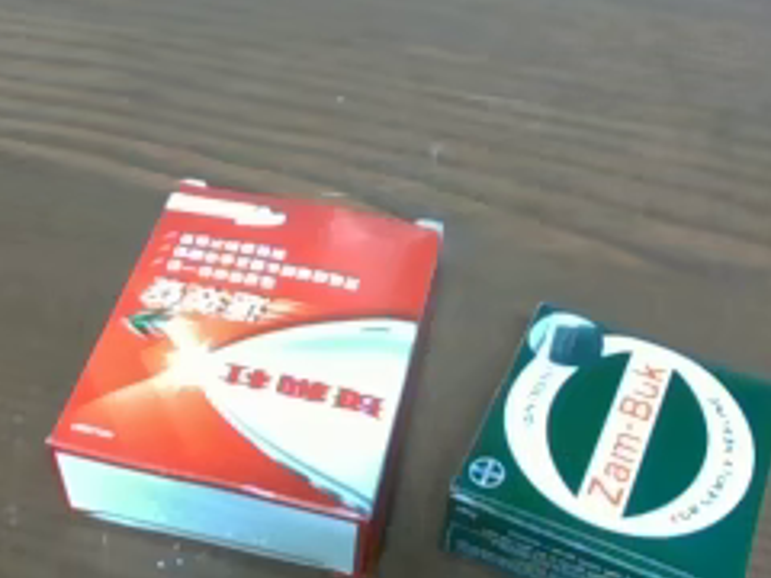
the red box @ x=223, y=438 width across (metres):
0.069
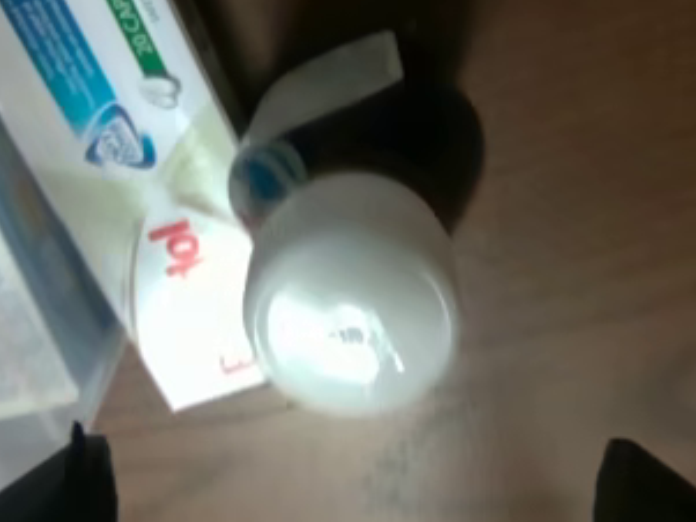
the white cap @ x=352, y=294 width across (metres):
0.028
